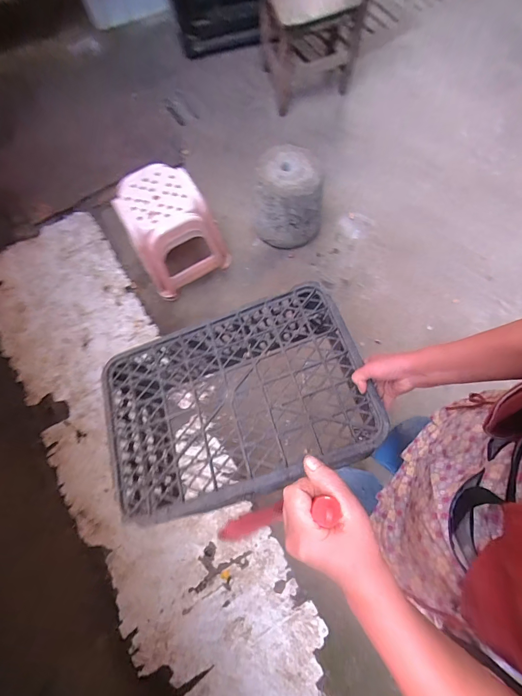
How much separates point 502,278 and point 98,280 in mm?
1735

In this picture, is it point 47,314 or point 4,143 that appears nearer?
point 47,314

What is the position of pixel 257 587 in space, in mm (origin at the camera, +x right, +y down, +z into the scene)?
(-11, 808, 1125)

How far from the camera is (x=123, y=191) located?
1.140m

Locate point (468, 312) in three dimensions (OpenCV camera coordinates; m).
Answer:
(0.852, -0.147, 1.374)

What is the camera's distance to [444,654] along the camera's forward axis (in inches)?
10.49

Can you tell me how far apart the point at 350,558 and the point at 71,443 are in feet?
4.224

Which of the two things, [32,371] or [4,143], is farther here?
[4,143]

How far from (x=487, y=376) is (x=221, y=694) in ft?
4.153

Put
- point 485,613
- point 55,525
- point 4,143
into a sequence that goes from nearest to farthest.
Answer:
1. point 485,613
2. point 55,525
3. point 4,143

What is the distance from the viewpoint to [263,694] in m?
1.045

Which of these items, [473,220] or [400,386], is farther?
[473,220]

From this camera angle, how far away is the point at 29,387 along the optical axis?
1330mm

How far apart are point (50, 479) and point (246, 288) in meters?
1.129

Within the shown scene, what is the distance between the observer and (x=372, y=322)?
1.357 metres

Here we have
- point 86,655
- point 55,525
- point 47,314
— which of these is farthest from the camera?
point 47,314

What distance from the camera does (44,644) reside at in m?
1.052

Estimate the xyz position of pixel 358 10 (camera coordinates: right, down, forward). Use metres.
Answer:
(0.455, -1.577, 1.561)

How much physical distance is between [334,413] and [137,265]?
1.171m

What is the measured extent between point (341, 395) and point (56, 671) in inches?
49.98

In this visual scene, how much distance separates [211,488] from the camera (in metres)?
0.552

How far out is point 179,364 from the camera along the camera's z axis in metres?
0.657

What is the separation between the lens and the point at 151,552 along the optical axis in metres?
1.147
